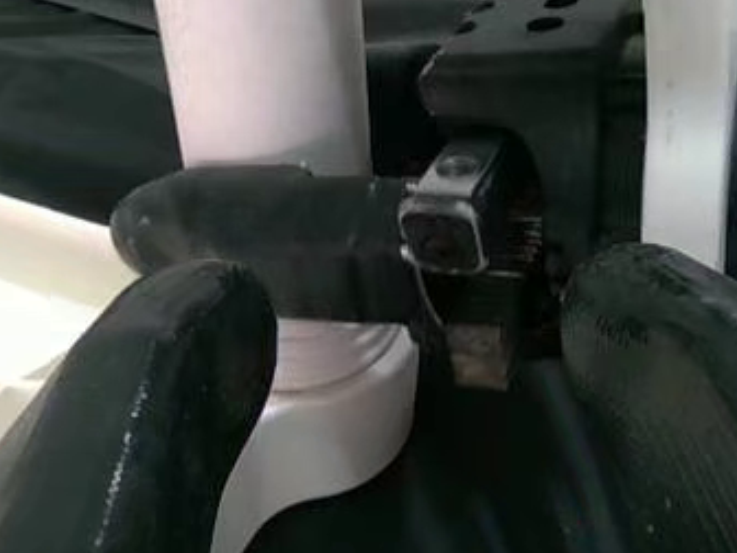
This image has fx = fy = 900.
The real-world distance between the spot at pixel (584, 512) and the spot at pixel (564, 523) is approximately 5 mm.
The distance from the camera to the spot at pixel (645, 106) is 122 mm.
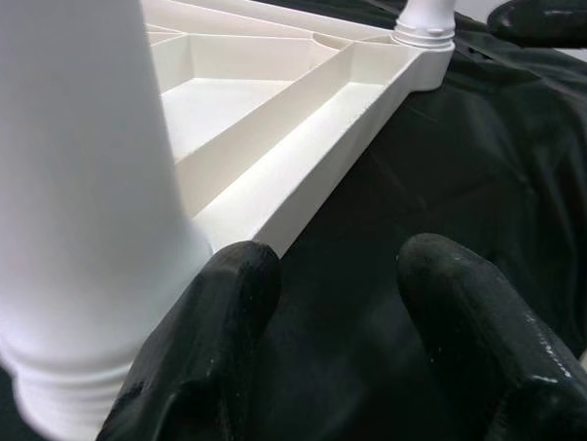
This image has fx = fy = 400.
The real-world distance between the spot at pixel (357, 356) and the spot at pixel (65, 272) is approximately 88 mm.
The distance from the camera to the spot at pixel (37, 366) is 85 mm.
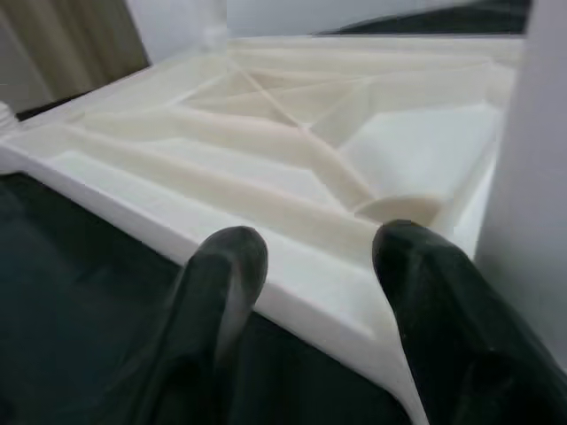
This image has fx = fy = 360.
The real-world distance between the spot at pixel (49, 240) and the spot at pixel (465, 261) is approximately 253 mm.
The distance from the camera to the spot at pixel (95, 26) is 851 mm.
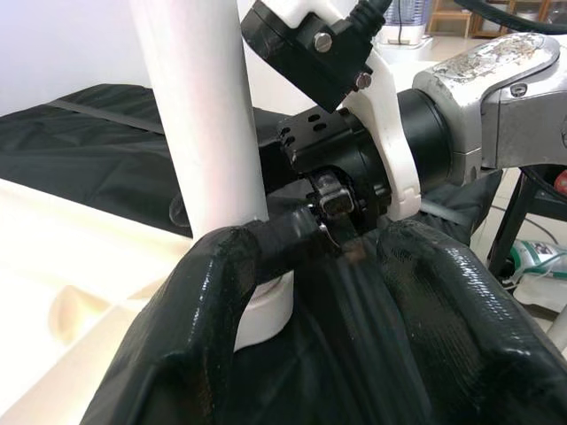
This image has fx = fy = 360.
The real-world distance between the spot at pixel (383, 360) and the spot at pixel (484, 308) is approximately 132 mm.
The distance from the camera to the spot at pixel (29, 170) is 353 mm.
